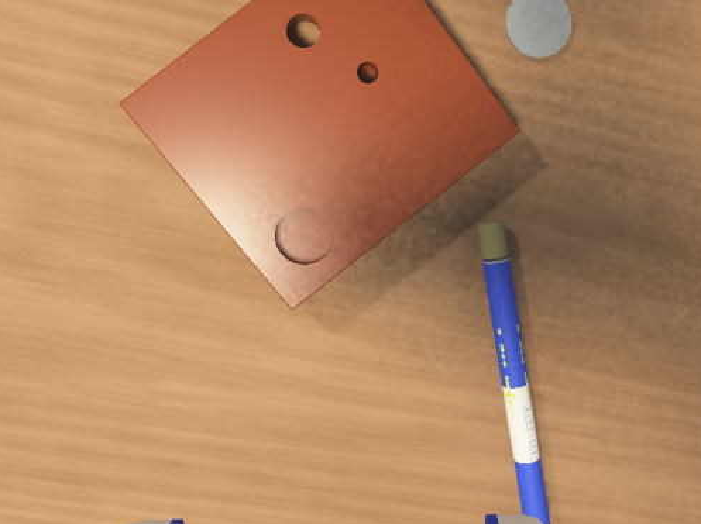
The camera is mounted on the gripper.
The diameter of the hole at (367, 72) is 7 millimeters.
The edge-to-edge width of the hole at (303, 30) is 11 millimeters.
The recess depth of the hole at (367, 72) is 13 millimeters.
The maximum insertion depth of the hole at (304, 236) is 4 millimeters.
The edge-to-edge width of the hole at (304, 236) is 19 millimeters.
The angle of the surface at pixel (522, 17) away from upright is 90°.
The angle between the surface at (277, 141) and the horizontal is 0°.
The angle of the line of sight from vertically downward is 11°.
